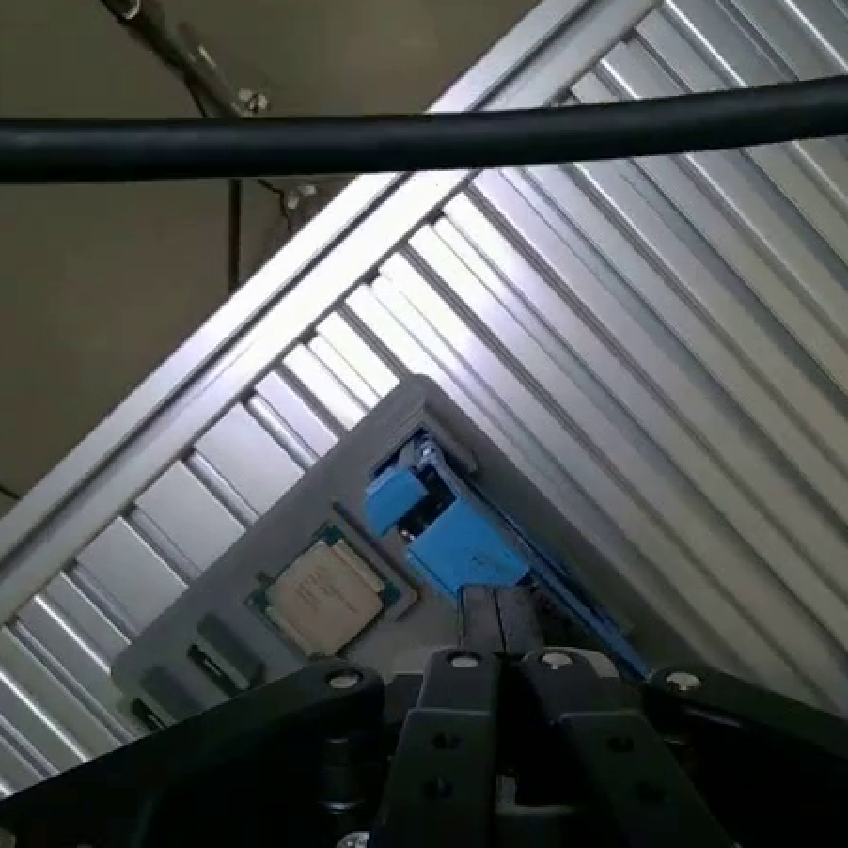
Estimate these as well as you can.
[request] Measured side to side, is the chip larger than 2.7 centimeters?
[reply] Yes
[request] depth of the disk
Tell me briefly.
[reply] Depth: 18.4 centimeters.
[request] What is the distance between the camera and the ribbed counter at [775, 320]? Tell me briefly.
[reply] Its depth is about 34.3 centimeters.
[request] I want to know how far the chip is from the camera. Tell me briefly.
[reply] Roughly 32.7 centimeters.
